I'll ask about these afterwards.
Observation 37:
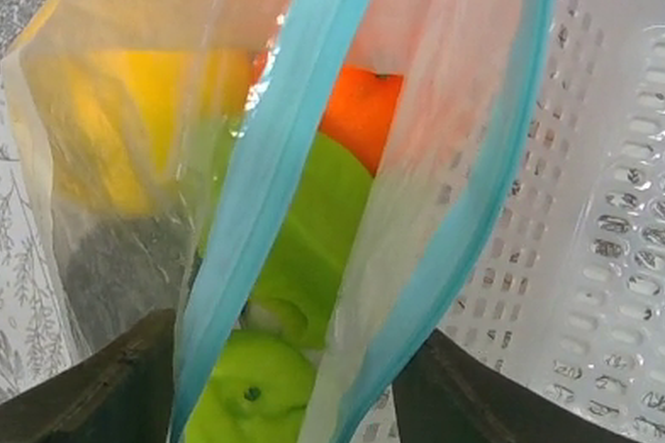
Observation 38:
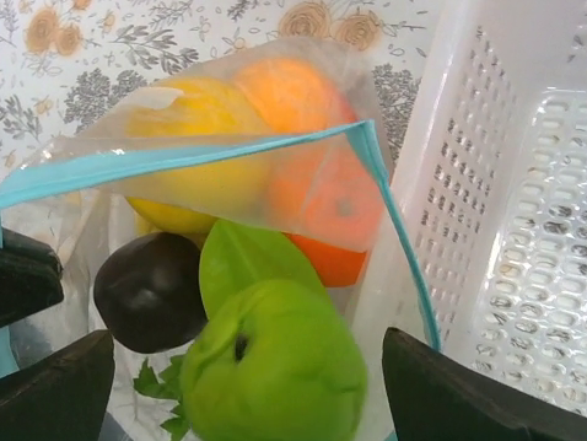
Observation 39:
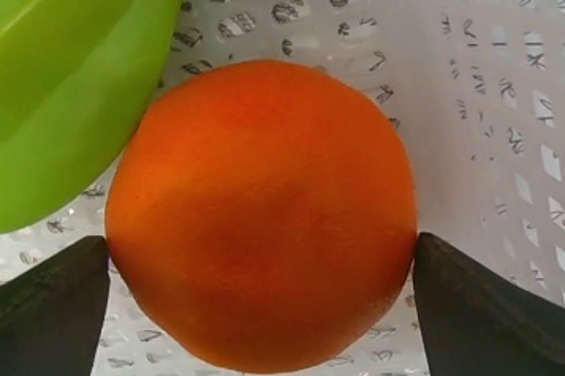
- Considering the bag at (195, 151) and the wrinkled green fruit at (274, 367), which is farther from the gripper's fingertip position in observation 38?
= bag
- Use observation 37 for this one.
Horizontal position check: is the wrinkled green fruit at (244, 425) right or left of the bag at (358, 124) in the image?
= left
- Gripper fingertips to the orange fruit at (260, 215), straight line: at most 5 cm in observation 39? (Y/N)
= Y
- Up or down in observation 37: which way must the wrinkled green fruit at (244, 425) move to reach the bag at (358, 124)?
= up
